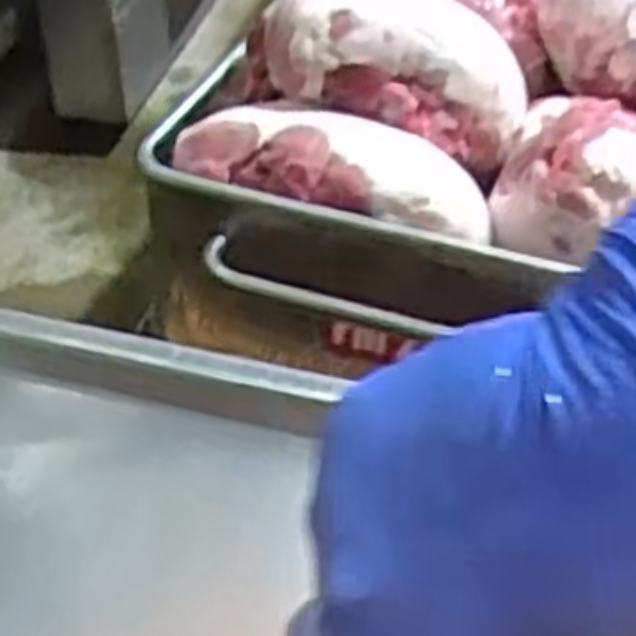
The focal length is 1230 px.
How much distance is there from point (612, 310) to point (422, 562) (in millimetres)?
65

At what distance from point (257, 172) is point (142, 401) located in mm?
413

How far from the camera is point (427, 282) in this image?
1.22m

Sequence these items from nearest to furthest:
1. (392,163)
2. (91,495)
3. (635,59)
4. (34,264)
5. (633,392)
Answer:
(633,392) < (91,495) < (392,163) < (635,59) < (34,264)

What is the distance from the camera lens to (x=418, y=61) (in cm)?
122.7

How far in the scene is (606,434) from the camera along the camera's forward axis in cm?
23.7

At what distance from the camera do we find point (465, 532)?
0.25 m

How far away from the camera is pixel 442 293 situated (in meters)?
1.23

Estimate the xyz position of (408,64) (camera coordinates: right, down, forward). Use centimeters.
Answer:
(9.1, -25.3, 122.7)

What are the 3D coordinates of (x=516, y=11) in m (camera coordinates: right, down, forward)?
(0.239, -0.369, 1.477)

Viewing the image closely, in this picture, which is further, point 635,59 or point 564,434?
point 635,59

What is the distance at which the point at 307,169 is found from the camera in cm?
121.0

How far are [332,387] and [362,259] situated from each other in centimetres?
40.5

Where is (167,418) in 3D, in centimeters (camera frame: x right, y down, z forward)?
(-10.5, 7.1, 86.3)

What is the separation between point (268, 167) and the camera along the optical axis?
48.00 inches

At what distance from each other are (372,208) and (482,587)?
3.142ft

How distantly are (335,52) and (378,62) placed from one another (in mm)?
44

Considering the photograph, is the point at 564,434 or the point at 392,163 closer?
the point at 564,434

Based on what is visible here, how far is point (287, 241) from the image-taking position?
4.143ft

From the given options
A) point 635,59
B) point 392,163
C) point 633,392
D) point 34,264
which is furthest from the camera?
point 34,264

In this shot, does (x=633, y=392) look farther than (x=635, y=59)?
No

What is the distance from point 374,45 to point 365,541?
1.02 metres

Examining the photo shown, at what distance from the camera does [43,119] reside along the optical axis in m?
2.10
